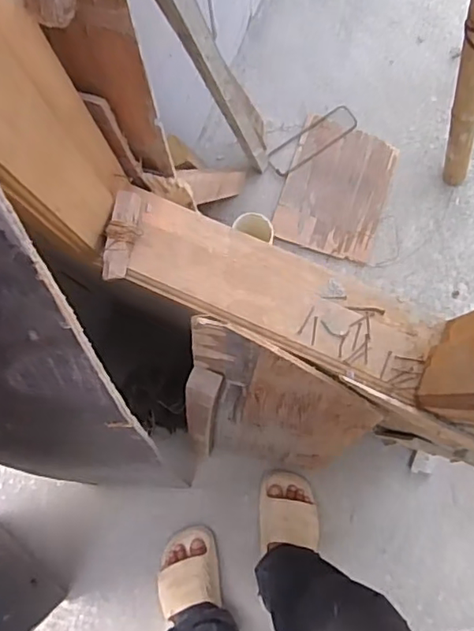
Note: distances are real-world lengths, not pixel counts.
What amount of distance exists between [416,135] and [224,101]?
2.303 feet

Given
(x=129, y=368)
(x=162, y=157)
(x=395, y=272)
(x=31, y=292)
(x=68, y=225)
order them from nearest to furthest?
(x=31, y=292), (x=68, y=225), (x=162, y=157), (x=129, y=368), (x=395, y=272)

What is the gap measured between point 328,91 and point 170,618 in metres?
1.30

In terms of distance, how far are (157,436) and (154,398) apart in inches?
4.33

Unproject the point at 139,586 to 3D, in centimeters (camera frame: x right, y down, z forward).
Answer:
(-21.1, 59.0, 127.8)

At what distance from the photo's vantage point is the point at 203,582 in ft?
3.96

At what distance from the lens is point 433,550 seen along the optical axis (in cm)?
126.3

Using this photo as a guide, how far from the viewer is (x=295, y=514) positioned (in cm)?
121.2

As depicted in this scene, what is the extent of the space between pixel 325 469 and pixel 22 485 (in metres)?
0.68

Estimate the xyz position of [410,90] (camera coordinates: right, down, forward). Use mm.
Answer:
(477, -620, 1495)

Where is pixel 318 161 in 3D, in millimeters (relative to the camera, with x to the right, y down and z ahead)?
(208, -394, 1408)

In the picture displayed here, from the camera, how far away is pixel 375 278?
1.36m

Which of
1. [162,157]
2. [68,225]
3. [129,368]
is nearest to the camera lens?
[68,225]

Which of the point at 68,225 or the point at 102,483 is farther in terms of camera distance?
the point at 102,483

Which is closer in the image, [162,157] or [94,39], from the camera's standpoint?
[94,39]

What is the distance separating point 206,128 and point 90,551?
40.43 inches

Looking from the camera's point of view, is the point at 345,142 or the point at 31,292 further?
the point at 345,142

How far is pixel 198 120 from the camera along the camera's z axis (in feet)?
4.49

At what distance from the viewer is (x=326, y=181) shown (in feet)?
4.60

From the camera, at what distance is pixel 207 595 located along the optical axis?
1.20 metres

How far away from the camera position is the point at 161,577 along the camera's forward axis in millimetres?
1250

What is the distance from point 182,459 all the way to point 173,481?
5.1cm

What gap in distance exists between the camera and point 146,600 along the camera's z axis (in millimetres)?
1270
